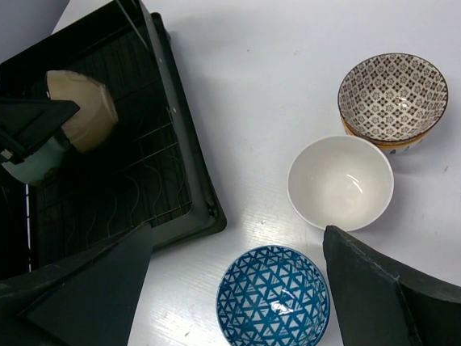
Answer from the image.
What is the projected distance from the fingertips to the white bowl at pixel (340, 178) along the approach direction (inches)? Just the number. 7.6
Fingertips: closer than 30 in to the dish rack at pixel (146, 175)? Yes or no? yes
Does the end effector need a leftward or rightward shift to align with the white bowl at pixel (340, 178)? right
